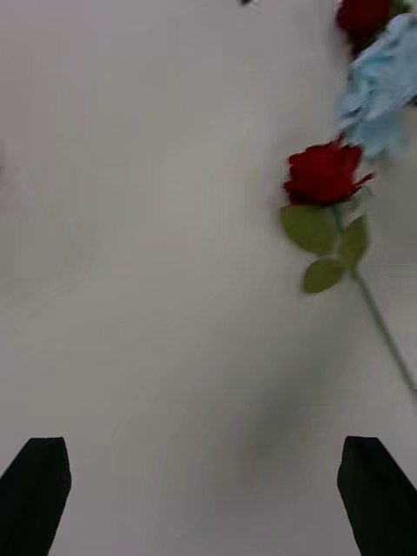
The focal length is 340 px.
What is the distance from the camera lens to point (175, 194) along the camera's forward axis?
34.5 cm

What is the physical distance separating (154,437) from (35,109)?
0.322m

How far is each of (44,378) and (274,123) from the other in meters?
0.360

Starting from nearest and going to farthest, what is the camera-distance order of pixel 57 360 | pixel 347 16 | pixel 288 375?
pixel 57 360 < pixel 288 375 < pixel 347 16

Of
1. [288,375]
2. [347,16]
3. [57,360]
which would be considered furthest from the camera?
[347,16]

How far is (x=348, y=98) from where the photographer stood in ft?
1.264

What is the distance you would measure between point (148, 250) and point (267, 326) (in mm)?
139

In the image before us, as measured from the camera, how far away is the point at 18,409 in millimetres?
267

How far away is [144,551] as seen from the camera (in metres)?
0.271

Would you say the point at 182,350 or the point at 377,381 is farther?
the point at 377,381

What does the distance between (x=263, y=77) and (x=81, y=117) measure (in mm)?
224

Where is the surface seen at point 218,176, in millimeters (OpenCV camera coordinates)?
(13, -108, 363)

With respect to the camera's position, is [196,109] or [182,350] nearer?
[182,350]

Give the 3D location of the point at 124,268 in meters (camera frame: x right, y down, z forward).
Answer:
(-0.075, -0.009, 0.314)

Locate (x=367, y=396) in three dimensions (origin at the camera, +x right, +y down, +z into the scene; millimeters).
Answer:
(171, 126, 359)

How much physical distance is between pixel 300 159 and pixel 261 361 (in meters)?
0.206

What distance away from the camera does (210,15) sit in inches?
16.03

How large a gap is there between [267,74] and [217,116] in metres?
0.098

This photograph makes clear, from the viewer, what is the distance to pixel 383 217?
1.370 feet

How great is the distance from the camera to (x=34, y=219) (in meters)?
0.301

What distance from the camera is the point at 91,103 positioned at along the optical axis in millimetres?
339

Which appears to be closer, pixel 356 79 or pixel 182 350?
pixel 182 350

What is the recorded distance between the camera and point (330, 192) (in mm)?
344
